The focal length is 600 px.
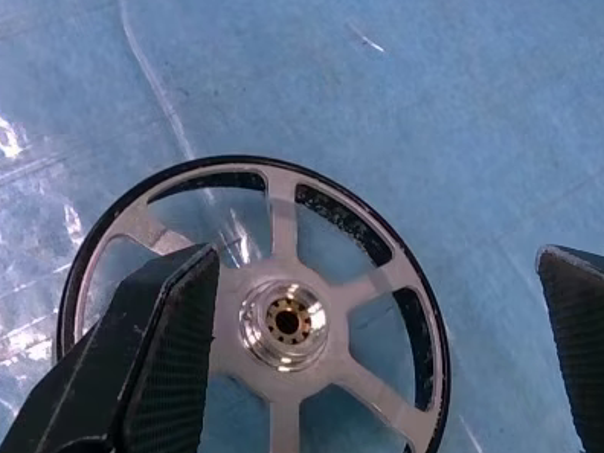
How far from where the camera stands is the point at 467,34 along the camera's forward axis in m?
0.206

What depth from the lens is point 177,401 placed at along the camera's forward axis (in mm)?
77

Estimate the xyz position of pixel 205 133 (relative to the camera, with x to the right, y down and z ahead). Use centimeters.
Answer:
(-2.7, -2.6, 16.5)

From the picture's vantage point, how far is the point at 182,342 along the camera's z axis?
8.0cm

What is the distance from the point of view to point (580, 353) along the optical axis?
0.294 ft

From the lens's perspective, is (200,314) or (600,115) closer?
(200,314)

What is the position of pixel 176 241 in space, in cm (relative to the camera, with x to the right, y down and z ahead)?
(-2.7, 0.3, 12.9)

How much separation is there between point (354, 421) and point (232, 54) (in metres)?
0.108

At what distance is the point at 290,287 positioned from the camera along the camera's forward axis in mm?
130

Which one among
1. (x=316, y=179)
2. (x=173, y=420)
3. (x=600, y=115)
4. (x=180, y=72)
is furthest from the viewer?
(x=600, y=115)

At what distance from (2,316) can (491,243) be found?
0.429 ft

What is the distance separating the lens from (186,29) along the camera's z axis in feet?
0.579

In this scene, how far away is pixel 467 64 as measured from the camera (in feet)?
0.658

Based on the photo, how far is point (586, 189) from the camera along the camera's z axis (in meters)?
0.195

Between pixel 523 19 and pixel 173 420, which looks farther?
pixel 523 19

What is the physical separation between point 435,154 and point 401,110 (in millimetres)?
17

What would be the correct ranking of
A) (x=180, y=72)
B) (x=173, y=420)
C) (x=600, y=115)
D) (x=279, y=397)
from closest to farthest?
(x=173, y=420) → (x=279, y=397) → (x=180, y=72) → (x=600, y=115)

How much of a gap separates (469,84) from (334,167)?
0.200 feet

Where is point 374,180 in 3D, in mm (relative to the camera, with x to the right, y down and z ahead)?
(21, -13, 174)

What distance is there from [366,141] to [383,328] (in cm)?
5.7

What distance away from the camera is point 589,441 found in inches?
3.40

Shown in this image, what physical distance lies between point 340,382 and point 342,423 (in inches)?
0.90

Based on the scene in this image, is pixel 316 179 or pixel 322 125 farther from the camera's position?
pixel 322 125
